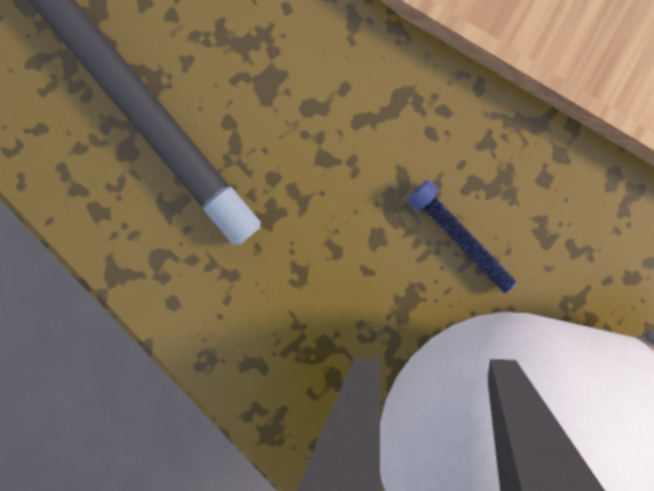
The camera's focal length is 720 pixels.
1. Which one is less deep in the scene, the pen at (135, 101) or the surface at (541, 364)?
surface at (541, 364)
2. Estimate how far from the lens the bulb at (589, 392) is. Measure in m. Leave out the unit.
0.134
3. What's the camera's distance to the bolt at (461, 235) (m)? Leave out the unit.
0.178
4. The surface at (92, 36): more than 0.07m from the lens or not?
yes
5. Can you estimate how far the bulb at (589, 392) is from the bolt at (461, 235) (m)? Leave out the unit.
0.056
